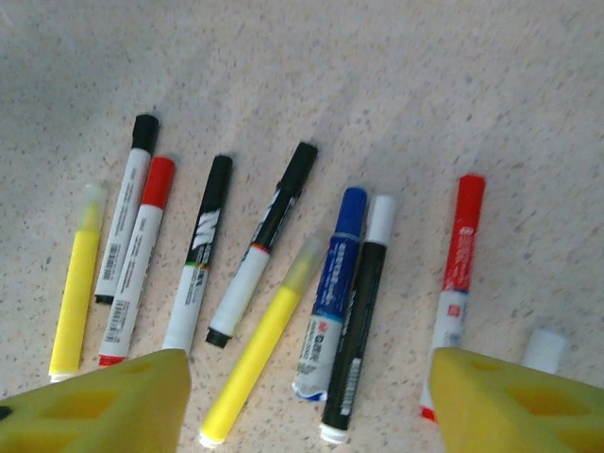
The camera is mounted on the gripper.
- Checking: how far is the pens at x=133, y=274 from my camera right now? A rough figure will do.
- About 24 cm.
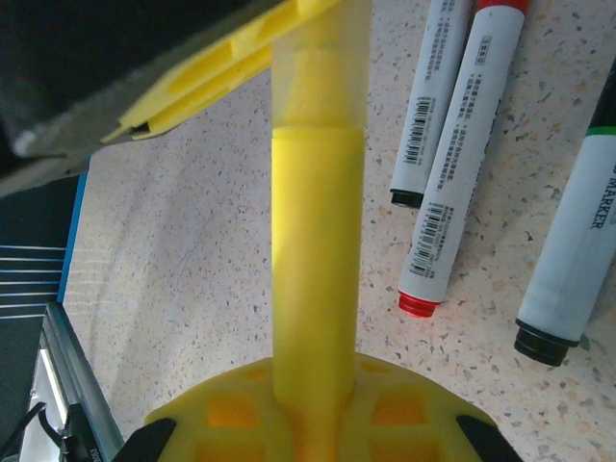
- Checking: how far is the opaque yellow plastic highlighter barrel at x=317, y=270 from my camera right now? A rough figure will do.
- About 6 cm.
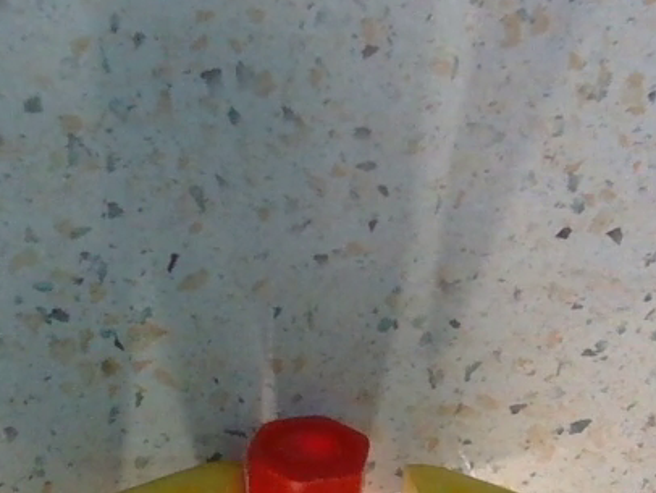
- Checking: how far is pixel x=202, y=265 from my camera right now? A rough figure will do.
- About 8 cm.
